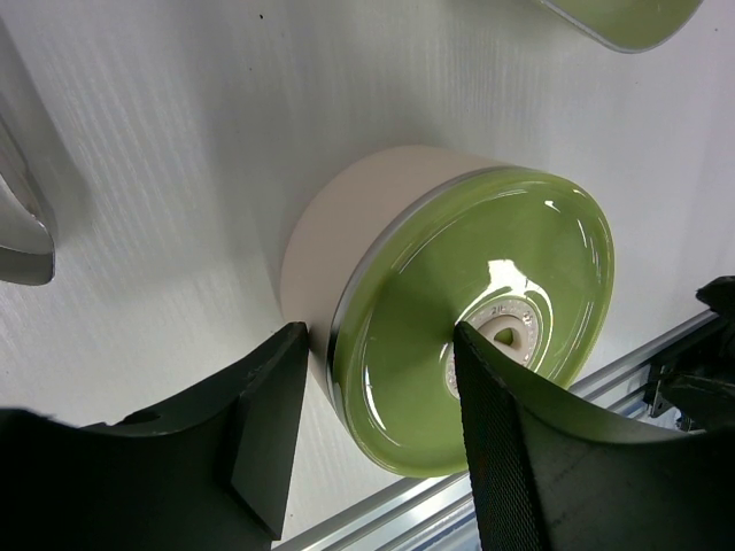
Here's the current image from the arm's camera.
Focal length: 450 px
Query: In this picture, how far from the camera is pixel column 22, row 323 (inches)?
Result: 5.8
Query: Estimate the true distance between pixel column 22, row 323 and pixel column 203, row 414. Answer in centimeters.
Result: 11.3
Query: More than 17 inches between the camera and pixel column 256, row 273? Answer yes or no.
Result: No
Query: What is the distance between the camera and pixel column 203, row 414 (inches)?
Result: 3.0
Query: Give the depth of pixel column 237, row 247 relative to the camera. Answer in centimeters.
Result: 17.2
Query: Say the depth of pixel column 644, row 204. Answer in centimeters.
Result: 28.6
